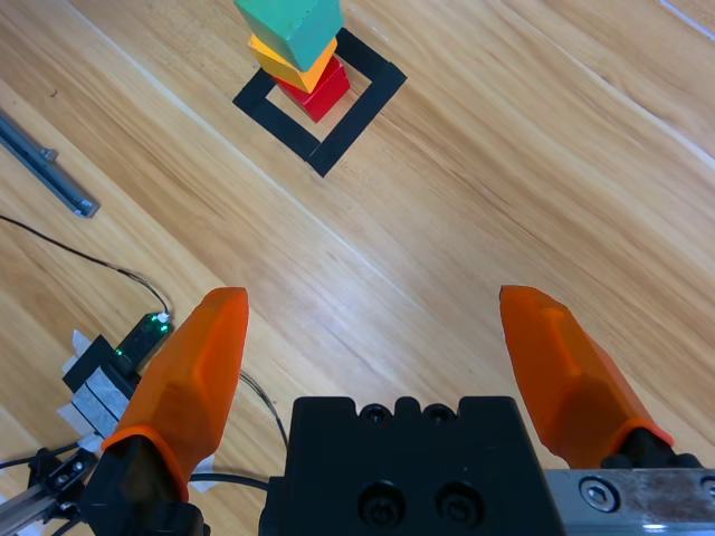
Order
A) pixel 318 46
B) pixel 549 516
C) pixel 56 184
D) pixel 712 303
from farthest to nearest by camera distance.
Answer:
pixel 56 184, pixel 712 303, pixel 318 46, pixel 549 516

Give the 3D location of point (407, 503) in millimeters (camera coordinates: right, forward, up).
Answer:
(7, 65, -34)

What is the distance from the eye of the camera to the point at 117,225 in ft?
1.24

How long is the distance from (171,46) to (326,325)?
27.2 centimetres

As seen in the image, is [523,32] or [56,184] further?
[56,184]

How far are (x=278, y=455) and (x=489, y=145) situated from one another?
29.9cm

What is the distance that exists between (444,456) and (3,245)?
0.47 m

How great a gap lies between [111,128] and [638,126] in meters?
0.43

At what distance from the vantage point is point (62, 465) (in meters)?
0.37

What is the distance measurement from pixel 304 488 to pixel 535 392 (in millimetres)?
82

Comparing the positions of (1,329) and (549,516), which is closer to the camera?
(549,516)

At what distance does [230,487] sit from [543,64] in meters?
0.42

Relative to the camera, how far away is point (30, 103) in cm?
38.8

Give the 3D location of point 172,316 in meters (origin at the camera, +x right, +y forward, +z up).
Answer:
(-0.157, 0.371, -0.033)

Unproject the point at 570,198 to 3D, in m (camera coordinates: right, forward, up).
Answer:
(0.160, 0.326, 0.059)

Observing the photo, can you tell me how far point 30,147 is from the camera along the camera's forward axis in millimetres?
373

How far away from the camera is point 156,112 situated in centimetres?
37.2

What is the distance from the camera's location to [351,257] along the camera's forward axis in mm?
350

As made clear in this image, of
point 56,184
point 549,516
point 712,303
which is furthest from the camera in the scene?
point 56,184

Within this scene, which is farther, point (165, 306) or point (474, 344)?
point (165, 306)

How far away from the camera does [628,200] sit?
1.051ft

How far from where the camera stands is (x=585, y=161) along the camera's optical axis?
0.32 m

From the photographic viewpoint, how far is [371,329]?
1.142ft
